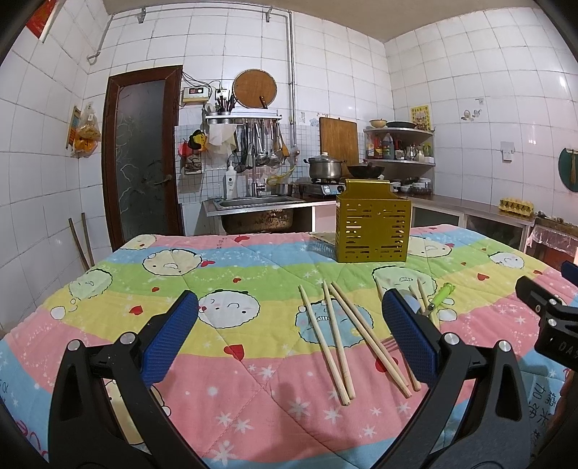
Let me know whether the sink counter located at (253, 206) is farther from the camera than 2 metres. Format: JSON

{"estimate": false}

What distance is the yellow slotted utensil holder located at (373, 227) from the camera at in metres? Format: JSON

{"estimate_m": 0.42}

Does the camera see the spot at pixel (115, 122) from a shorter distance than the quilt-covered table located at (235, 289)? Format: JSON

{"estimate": false}

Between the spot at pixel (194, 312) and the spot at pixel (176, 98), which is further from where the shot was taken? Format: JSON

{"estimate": "spot at pixel (176, 98)"}

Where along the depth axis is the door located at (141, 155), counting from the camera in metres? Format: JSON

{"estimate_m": 1.35}

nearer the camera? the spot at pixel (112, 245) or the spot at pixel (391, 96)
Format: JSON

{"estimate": "spot at pixel (112, 245)"}

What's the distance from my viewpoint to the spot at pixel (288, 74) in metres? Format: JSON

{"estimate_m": 1.62}

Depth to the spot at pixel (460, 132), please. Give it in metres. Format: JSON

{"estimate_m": 1.49}

